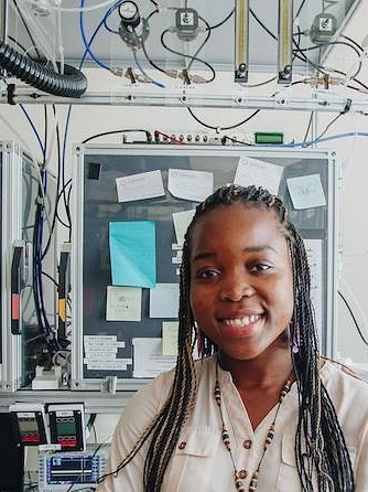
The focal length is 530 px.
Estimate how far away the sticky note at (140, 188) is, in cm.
157.7
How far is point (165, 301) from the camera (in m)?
1.590
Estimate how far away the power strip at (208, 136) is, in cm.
170.3
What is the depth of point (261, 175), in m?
1.585
